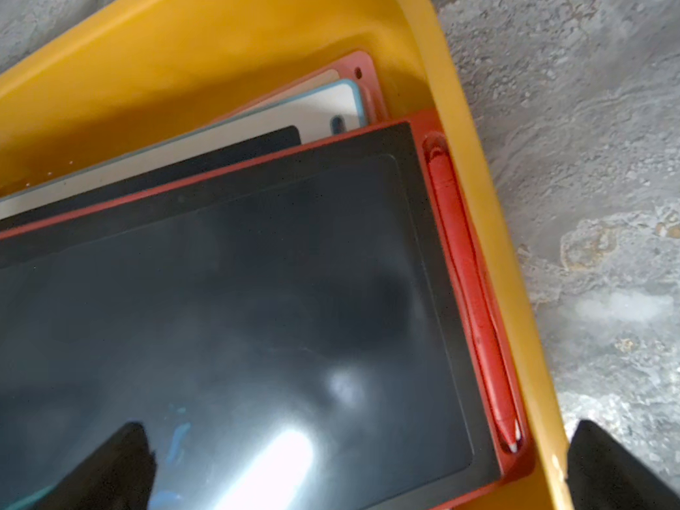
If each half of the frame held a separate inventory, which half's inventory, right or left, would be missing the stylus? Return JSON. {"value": "left"}
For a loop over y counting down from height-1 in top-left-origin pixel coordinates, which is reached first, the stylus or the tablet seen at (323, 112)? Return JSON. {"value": "the stylus"}
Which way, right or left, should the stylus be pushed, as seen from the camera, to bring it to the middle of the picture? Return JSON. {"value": "left"}
